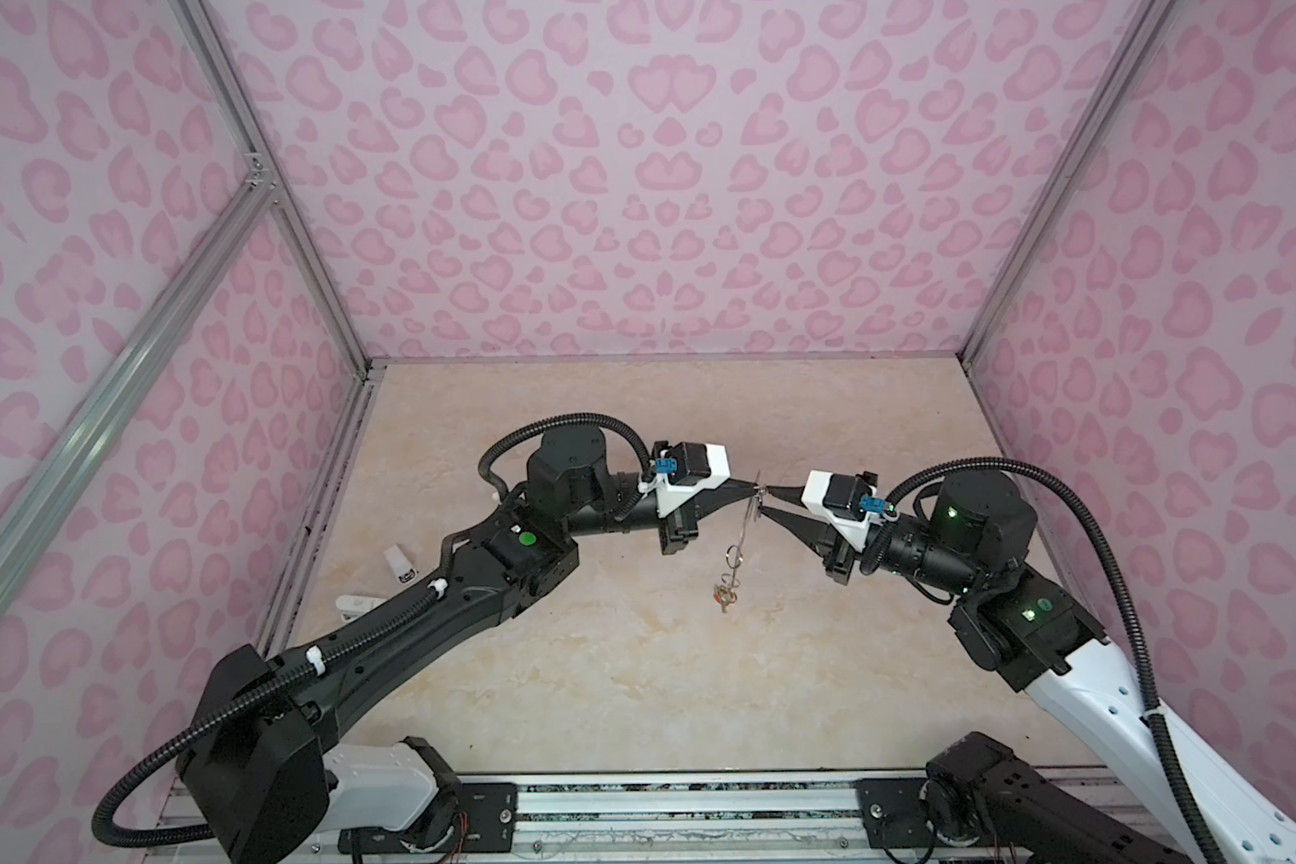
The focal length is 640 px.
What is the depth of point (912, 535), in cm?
57.7
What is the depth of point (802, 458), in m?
1.086
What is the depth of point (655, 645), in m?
0.886
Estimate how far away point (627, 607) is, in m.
0.921
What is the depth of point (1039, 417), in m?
1.082
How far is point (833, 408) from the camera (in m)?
1.168
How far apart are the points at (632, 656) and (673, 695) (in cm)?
7.4
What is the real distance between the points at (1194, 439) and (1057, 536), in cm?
29.6
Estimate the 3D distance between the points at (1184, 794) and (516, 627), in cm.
71.6
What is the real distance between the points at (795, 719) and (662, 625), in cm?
20.8
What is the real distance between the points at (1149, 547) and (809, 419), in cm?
50.4
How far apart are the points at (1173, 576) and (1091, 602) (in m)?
0.160
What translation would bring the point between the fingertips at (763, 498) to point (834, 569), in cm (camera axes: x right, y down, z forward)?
4.9, 5.4, -7.6
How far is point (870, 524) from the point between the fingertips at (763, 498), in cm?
10.8
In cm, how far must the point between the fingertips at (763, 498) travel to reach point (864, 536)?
11.4
